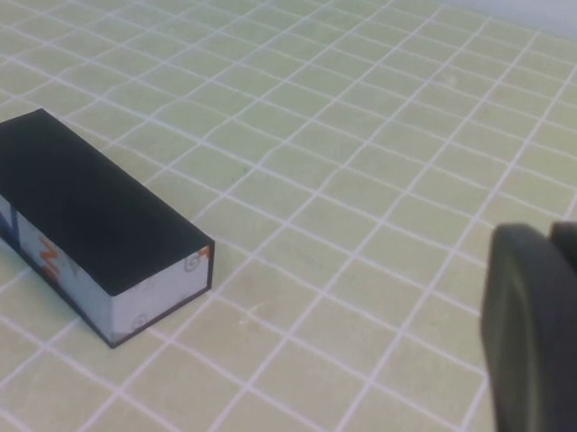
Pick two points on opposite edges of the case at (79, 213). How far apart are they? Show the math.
Physical size ≈ 7.3 cm
Endpoints: (30, 263), (123, 170)
Apparent size = √((123 − 30)² + (263 − 170)²) = 132 px
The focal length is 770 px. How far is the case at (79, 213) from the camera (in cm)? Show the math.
Depth = focal length × physical size / apparent size = 770 × 7.3 / 132 = 42.6 cm
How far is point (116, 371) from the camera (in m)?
0.382
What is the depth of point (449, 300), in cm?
44.0
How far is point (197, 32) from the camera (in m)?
0.702
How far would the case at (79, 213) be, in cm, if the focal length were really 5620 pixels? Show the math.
Depth = focal length × physical size / apparent size = 5620 × 7.3 / 132 = 310.8 cm
